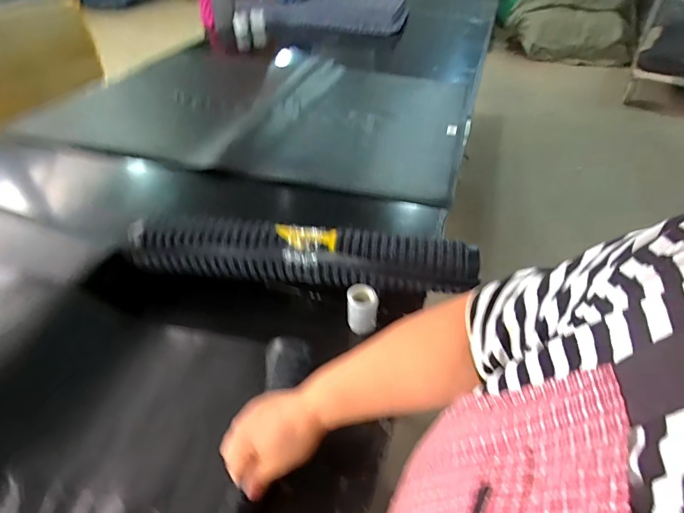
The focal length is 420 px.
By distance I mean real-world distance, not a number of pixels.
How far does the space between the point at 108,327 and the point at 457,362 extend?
528 mm

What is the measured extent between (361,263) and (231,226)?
237 mm

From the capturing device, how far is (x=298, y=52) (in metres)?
2.29

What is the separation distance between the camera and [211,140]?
59.91 inches

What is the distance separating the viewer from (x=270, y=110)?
4.473 feet

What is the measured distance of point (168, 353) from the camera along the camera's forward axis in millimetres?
657

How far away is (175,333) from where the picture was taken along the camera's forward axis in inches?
26.57

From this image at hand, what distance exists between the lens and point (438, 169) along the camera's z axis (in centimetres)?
114.7

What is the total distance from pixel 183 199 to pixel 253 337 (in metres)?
0.61

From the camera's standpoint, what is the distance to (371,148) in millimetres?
1210

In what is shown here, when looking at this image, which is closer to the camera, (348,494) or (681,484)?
(681,484)

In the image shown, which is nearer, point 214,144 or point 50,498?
point 50,498

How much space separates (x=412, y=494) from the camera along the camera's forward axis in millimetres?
278

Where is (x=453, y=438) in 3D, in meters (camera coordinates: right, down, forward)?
(0.076, 0.124, 0.279)

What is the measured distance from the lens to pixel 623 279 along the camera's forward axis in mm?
227

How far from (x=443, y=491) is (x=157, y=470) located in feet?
1.29

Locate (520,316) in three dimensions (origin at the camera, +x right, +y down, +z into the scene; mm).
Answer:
(146, 49, 328)

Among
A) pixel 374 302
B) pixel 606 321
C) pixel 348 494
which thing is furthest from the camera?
pixel 374 302

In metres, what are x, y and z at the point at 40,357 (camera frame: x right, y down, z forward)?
(-0.403, 0.136, 0.603)

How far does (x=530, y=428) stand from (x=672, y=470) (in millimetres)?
72

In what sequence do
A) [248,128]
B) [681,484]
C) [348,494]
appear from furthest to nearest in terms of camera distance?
[248,128] > [348,494] > [681,484]

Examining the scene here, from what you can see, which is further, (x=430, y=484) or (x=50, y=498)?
(x=50, y=498)

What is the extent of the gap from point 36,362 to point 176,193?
61.6 cm
